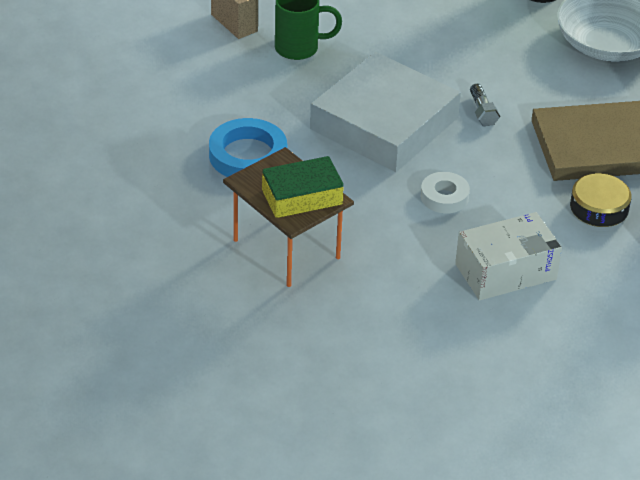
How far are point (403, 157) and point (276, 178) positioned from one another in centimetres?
30.5

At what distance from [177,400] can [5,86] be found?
70.7cm

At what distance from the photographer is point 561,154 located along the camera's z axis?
9.210 feet

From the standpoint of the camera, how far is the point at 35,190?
275.2cm

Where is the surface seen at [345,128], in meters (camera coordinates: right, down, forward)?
(0.038, -0.165, 2.820)

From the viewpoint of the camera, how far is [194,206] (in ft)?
8.978

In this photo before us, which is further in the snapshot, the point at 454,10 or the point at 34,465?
the point at 454,10

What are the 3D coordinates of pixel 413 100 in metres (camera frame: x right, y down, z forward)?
(0.140, -0.209, 2.849)

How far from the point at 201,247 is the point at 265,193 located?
149 millimetres

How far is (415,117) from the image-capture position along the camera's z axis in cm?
282.0

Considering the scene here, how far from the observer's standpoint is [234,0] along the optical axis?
9.807 ft

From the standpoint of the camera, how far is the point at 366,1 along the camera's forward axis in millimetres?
3115

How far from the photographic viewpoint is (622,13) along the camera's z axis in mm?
3084

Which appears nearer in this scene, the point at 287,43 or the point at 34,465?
the point at 34,465

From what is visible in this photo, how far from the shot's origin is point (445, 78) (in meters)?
2.972

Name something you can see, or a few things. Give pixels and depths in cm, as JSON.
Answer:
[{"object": "bolt", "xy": [484, 107], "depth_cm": 287.2}]

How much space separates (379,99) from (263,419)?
62.0 cm

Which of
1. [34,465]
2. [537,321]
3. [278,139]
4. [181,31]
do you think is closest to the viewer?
[34,465]
